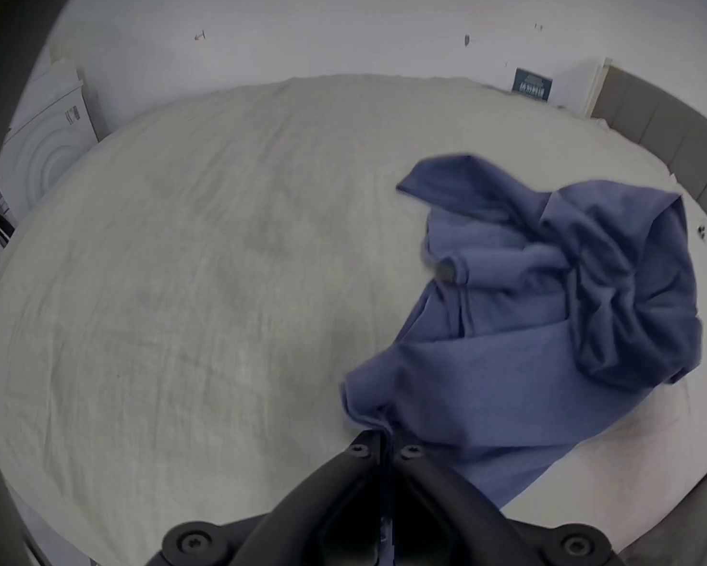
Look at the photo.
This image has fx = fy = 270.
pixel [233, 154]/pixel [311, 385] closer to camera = Pixel [311, 385].
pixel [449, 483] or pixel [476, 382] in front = Pixel [449, 483].
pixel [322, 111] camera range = 41.3 cm.
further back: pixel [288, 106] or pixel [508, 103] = Pixel [508, 103].
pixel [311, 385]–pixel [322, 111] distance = 44.5 cm.
